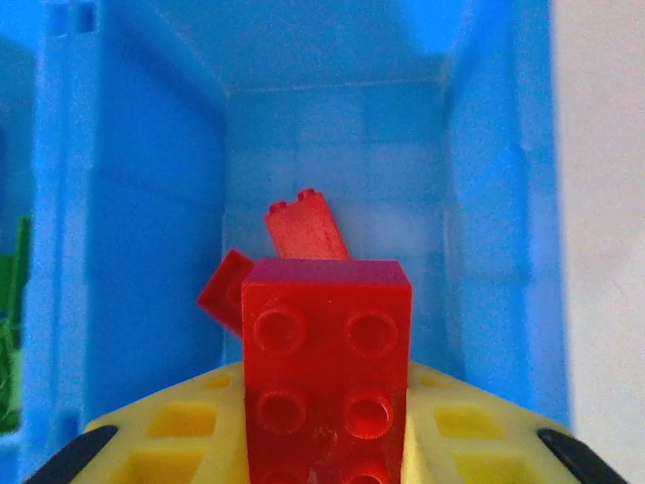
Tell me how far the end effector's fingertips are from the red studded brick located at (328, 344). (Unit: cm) 2.8 cm
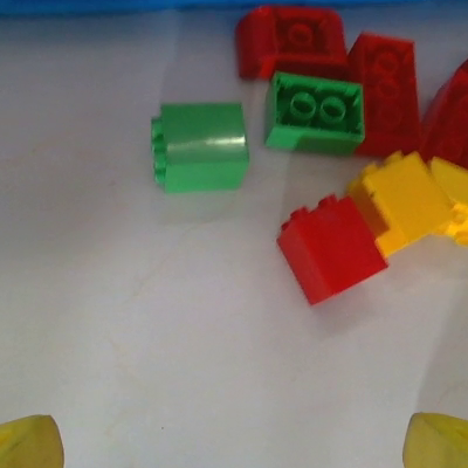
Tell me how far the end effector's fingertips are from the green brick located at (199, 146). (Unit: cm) 14.6 cm
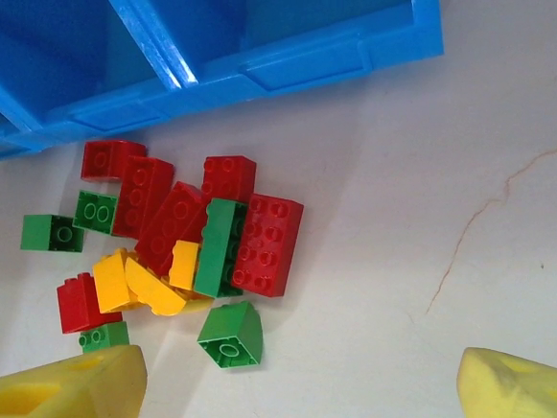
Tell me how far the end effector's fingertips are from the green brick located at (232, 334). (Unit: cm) 15.0 cm
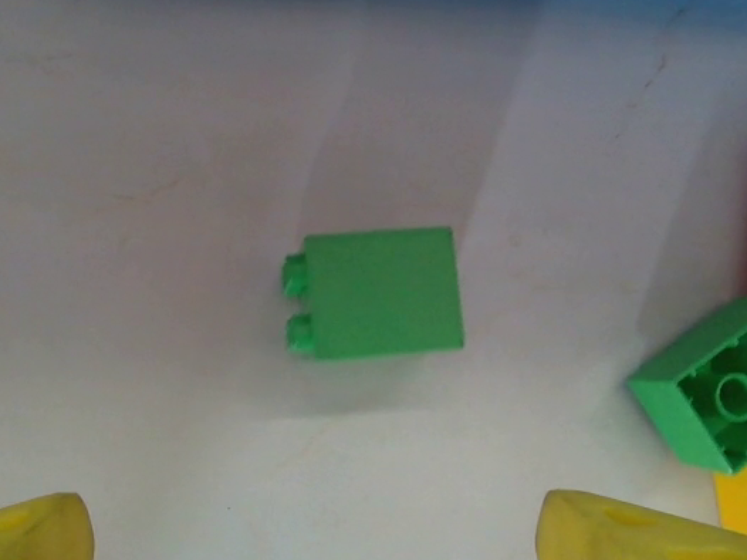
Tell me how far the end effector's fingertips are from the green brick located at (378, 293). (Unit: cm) 6.3 cm
